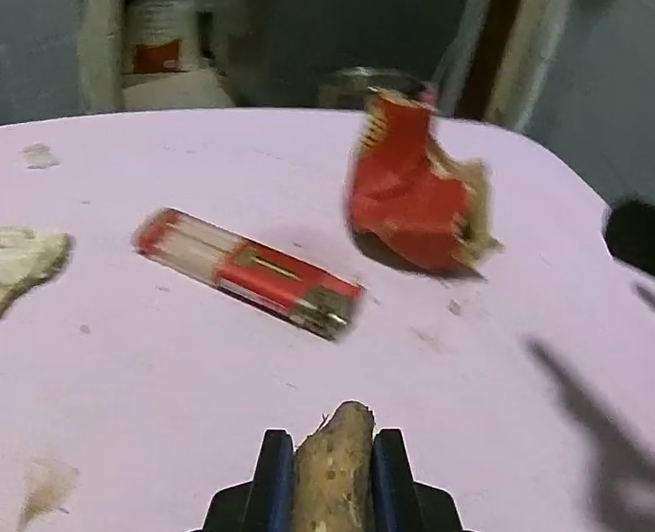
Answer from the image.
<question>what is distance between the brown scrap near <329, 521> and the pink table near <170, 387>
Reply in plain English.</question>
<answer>It's about 2.6 inches.</answer>
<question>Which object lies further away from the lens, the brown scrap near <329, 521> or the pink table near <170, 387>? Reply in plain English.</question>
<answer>The pink table, it's more distant.</answer>
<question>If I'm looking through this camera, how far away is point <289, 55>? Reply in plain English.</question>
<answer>About 42.5 inches from the camera.</answer>
